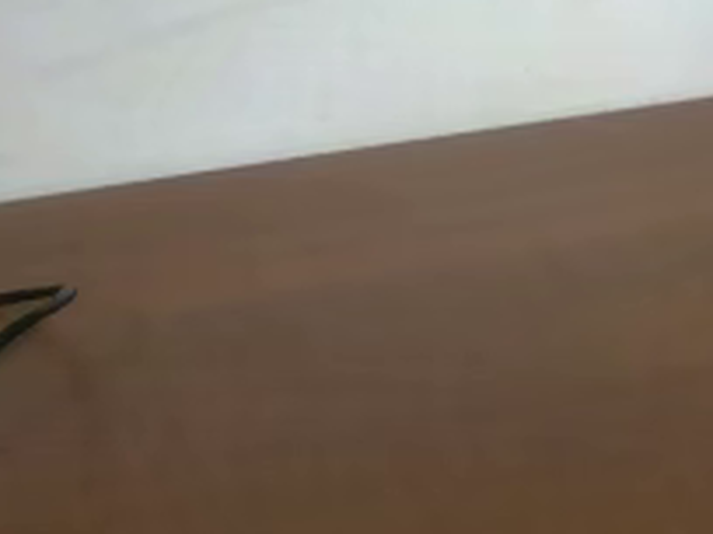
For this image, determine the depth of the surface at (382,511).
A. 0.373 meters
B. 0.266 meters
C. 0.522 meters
A.
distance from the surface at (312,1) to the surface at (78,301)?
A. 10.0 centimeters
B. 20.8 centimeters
B.
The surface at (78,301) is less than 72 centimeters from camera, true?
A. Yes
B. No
A.
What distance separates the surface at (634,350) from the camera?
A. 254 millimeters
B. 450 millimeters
B.
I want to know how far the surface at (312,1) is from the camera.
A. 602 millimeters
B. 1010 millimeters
A.
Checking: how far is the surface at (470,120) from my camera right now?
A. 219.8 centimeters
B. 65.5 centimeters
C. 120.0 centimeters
B.
